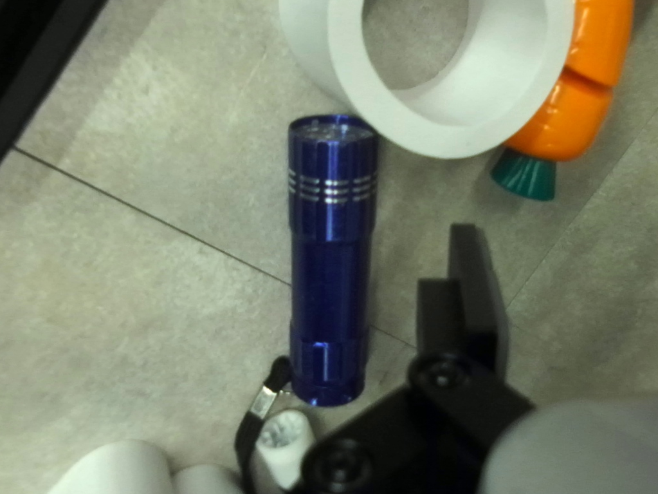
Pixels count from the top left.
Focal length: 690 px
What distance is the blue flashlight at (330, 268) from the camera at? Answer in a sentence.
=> The blue flashlight at (330, 268) sits 19.6 centimetres from the camera.
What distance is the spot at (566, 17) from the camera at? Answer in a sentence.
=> The spot at (566, 17) sits 16.5 centimetres from the camera.
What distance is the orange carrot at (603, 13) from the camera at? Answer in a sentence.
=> The orange carrot at (603, 13) sits 17.9 centimetres from the camera.
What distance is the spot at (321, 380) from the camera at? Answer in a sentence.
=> The spot at (321, 380) sits 21.3 centimetres from the camera.
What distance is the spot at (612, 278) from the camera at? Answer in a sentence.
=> The spot at (612, 278) sits 26.9 centimetres from the camera.
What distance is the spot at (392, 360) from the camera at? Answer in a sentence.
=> The spot at (392, 360) sits 24.8 centimetres from the camera.
